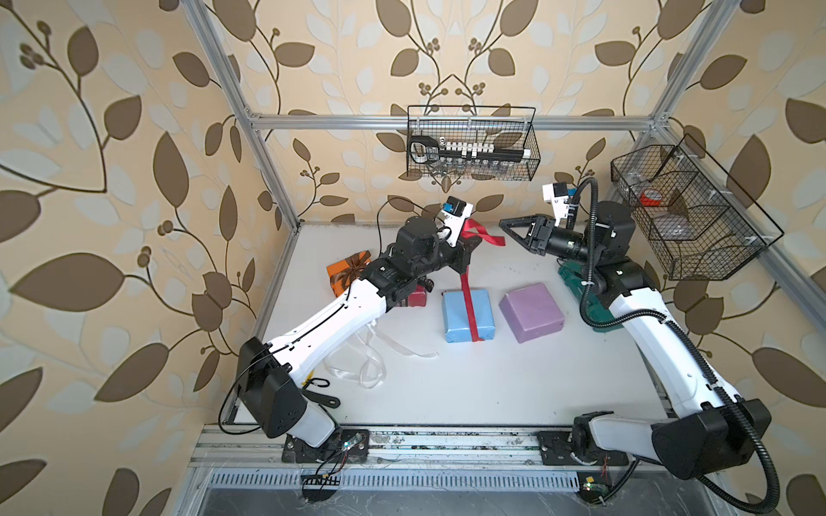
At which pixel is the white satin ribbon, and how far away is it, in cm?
(371, 370), 87.0 cm
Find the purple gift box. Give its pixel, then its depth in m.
(531, 311), 0.899 m
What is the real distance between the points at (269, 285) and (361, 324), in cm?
74.8
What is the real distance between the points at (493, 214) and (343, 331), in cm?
88.6
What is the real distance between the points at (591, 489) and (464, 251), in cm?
63.2
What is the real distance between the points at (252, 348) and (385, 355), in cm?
50.9
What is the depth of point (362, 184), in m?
1.122
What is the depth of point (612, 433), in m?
0.590
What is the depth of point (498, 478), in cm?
71.6
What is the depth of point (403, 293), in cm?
54.8
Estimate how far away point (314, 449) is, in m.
0.629
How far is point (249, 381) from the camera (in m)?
0.439
